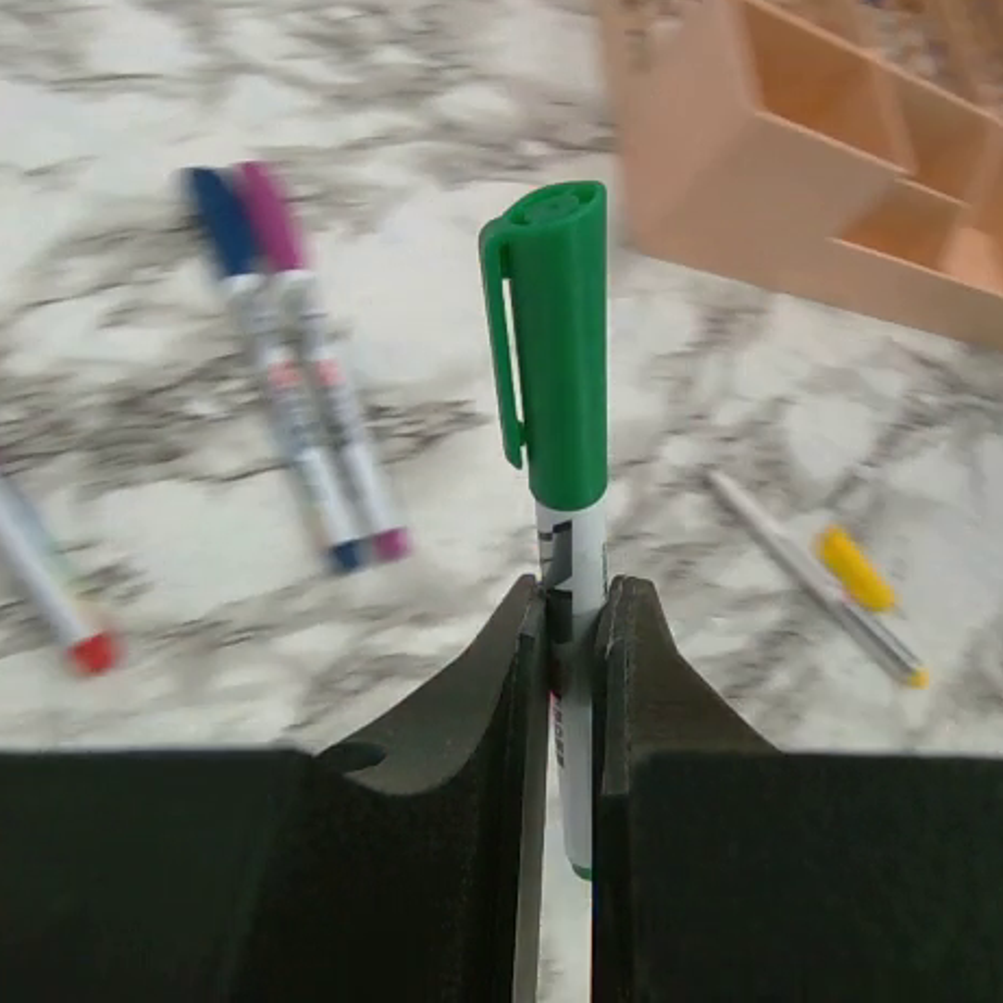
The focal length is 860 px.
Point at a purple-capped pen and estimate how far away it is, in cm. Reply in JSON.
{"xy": [279, 242], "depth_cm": 27.6}
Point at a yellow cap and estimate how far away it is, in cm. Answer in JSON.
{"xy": [840, 555], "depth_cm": 36.0}
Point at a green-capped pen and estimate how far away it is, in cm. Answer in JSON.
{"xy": [545, 246], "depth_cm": 9.3}
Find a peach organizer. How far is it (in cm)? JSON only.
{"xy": [777, 90], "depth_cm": 37.3}
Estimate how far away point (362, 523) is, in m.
0.26
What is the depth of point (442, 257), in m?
0.32
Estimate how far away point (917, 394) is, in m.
0.44
